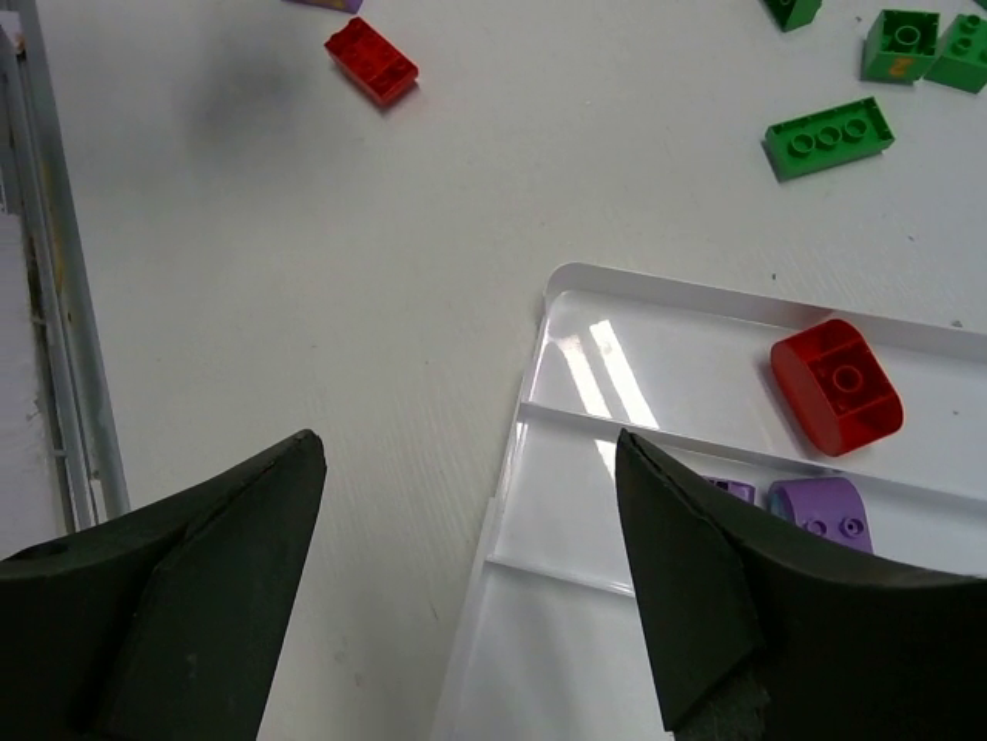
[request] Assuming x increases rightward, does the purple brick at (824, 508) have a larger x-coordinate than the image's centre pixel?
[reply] yes
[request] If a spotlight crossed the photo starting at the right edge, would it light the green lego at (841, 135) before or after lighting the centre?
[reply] before
